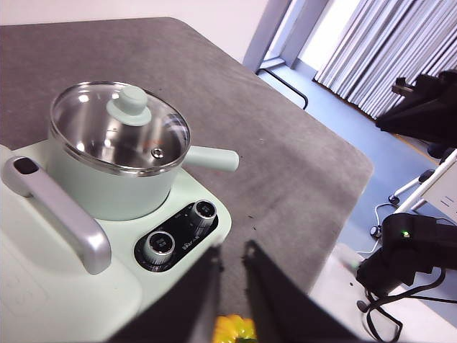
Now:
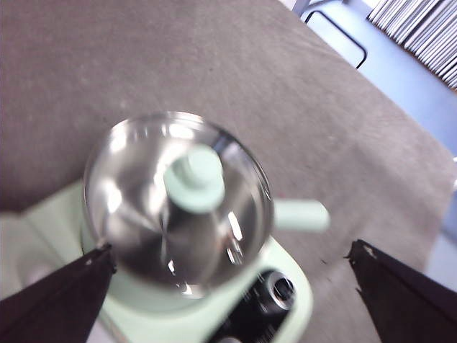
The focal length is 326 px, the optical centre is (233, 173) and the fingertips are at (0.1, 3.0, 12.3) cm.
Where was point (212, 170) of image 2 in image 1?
[141, 98]
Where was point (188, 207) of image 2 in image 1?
[122, 121]
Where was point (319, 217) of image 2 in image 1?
[232, 160]
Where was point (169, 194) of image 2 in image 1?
[110, 115]
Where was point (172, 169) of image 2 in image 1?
[113, 101]
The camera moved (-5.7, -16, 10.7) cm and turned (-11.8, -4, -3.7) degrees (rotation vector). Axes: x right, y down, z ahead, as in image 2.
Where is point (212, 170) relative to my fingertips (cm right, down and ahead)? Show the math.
Same point in image 1: (141, 98)
Lens distortion: small
Corrected for the turn = (141, 98) rotated by (11.8, 4, 3.7) degrees = (167, 19)
Disparity in y = 19 - 170 = -151 px
Pixels from centre = 19 - 173 = -154 px
Depth = (focal length * move down - pixels from centre * move ahead) / disparity = (326 * (-16) - (-154) * 10.7) / (-151) = (-5216 - (-1647.8)) / (-151) = -3568.2 / (-151) = 23.6 cm
Right of the camera = (x - centre x) * depth / focal length = (212 - 233) * 23.6 / 326 = -1.5 cm
Down from the camera = (y - centre y) * depth / focal length = (170 - 173) * 23.6 / 326 = -0.2 cm
Offset = (right, down, depth) - fingertips = (-1.5, -0.2, 23.6) - (0.1, 3.0, 12.3) = (-1.6, -3.2, 11.3) cm
Between the fingers? no
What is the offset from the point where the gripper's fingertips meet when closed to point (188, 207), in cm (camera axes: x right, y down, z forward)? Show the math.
Same point in image 1: (122, 121)
Lens distortion: small
Corrected for the turn = (122, 121) rotated by (11.8, 4, 3.7) degrees = (147, 44)
Disparity in y = 44 - 207 = -163 px
Pixels from centre = 44 - 173 = -129 px
Depth = (focal length * move down - pixels from centre * move ahead) / disparity = (326 * (-16) - (-129) * 10.7) / (-163) = (-5216 - (-1380.3)) / (-163) = -3835.7 / (-163) = 23.5 cm
Right of the camera = (x - centre x) * depth / focal length = (188 - 233) * 23.5 / 326 = -3.2 cm
Down from the camera = (y - centre y) * depth / focal length = (207 - 173) * 23.5 / 326 = 2.5 cm
Offset = (right, down, depth) - fingertips = (-3.2, 2.5, 23.5) - (0.1, 3.0, 12.3) = (-3.3, -0.5, 11.2) cm
Between the fingers? no
